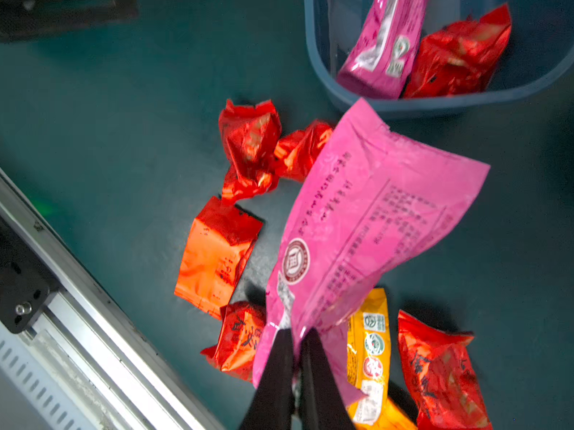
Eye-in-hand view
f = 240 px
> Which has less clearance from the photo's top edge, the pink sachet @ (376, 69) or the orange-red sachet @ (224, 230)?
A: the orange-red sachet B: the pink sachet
B
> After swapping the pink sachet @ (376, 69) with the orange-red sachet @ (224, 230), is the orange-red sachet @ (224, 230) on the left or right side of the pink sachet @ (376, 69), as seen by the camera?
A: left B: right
B
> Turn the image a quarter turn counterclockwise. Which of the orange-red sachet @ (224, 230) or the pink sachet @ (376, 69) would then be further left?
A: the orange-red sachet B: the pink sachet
B
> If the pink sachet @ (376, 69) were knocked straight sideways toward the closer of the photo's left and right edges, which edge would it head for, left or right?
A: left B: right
B
